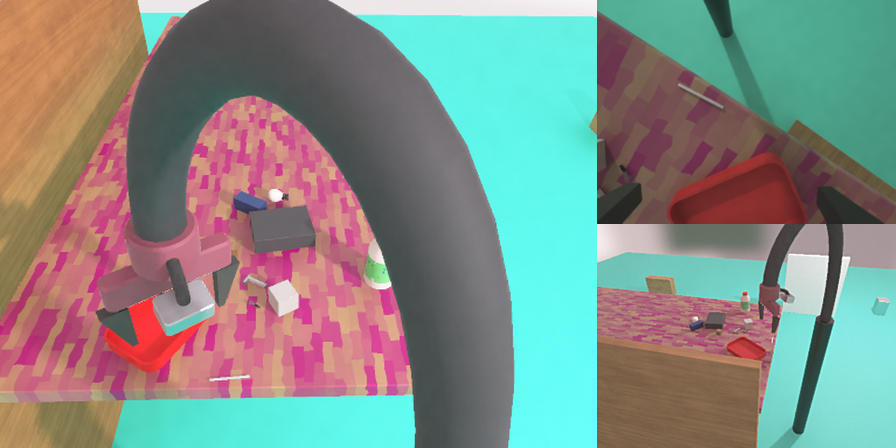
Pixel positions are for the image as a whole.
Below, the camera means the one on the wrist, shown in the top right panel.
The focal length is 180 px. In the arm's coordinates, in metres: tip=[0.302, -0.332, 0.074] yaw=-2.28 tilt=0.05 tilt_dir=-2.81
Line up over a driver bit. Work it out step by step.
Driver bit: pixel (700, 95)
Spot straight below the gripper: (734, 137)
Gap right in the picture ≈ -0.037 m
Gap up in the picture ≈ 0.050 m
Picture right, in the arm's axes = (cos(yaw), sin(yaw)) = (cos(-2.28), sin(-2.28)) = (-0.651, -0.759)
Picture up, in the arm's axes = (-sin(yaw), cos(yaw)) = (0.759, -0.651)
Move = gap right · picture right + gap up · picture up = -0.037 · (-0.651, -0.759) + 0.050 · (0.759, -0.651) = (0.062, -0.004) m
Target = tip + move = (0.302, -0.332) + (0.062, -0.004) = (0.364, -0.336) m
Length of the move = √(0.062² + (-0.004)²) = 0.062 m
Lined up already (within 0.02 m)? 0.062 ≥ 0.02, so no
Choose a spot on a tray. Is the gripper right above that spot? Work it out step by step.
Tray: pixel (741, 196)
Spot straight below the gripper: (734, 137)
Gap right in the picture ≈ 0.009 m
Gap up in the picture ≈ -0.075 m
Picture right, in the arm's axes = (cos(yaw), sin(yaw)) = (cos(-2.28), sin(-2.28)) = (-0.651, -0.759)
Picture up, in the arm's axes = (-sin(yaw), cos(yaw)) = (0.759, -0.651)
Move = gap right · picture right + gap up · picture up = 0.009 · (-0.651, -0.759) + (-0.075) · (0.759, -0.651) = (-0.063, 0.042) m
Target = tip + move = (0.302, -0.332) + (-0.063, 0.042) = (0.239, -0.290) m
Length of the move = √((-0.063)² + 0.042²) = 0.076 m
Lined up (within 0.02 m)? 0.076 ≥ 0.02, so no
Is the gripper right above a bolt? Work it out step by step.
Bolt: pixel (625, 172)
Spot straight below the gripper: (734, 137)
Gap right in the picture ≈ -0.128 m
Gap up in the picture ≈ -0.043 m
Picture right, in the arm's axes = (cos(yaw), sin(yaw)) = (cos(-2.28), sin(-2.28)) = (-0.651, -0.759)
Picture up, in the arm's axes = (-sin(yaw), cos(yaw)) = (0.759, -0.651)
Move = gap right · picture right + gap up · picture up = -0.128 · (-0.651, -0.759) + (-0.043) · (0.759, -0.651) = (0.051, 0.125) m
Target = tip + move = (0.302, -0.332) + (0.051, 0.125) = (0.353, -0.207) m
Length of the move = √(0.051² + 0.125²) = 0.135 m
Lined up (within 0.02 m)? 0.135 ≥ 0.02, so no
